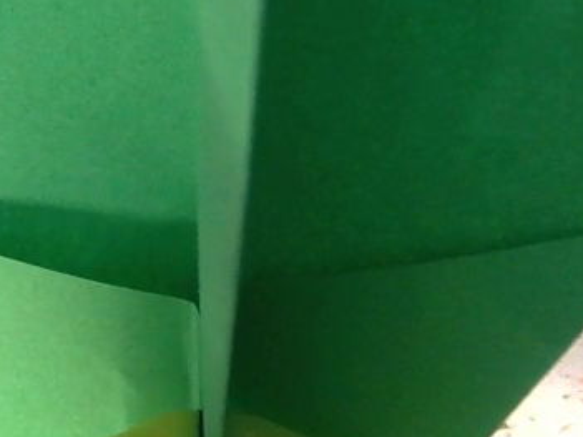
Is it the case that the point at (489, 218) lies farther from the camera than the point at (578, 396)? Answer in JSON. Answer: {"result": false}
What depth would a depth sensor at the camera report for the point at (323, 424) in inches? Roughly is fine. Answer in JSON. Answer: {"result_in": 4}
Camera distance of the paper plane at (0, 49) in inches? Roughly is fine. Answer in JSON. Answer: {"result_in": 3}
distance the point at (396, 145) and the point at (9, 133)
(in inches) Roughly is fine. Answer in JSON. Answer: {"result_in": 2}
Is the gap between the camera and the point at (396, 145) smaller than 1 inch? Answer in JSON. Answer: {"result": false}
